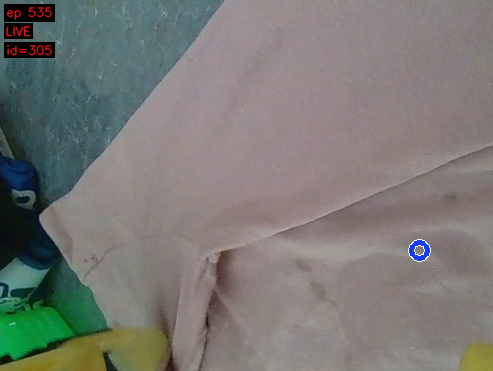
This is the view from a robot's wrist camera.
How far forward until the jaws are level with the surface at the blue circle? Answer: Approx. 7.9cm.
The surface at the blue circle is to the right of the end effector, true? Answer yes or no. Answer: Yes
